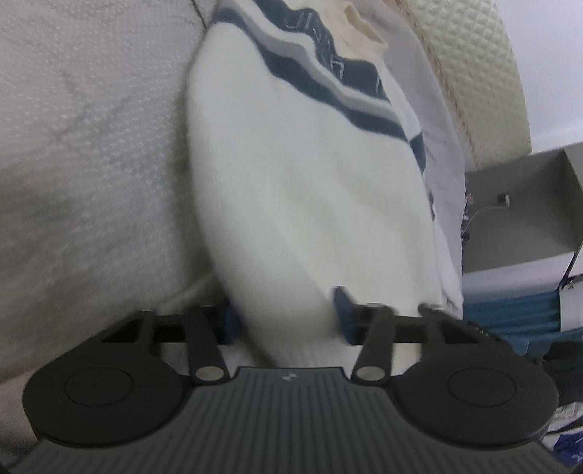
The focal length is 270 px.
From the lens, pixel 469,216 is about 55.7 inches away.
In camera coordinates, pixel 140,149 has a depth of 4.9 inches.
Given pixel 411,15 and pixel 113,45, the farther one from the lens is pixel 411,15.
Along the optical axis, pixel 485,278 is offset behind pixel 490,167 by 8.5 inches.
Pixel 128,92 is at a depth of 5.0 inches.
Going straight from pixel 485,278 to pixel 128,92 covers 69.9 inches.
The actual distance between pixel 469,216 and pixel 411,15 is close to 47.7 inches.
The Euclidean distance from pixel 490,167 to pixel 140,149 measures 59.3 inches.
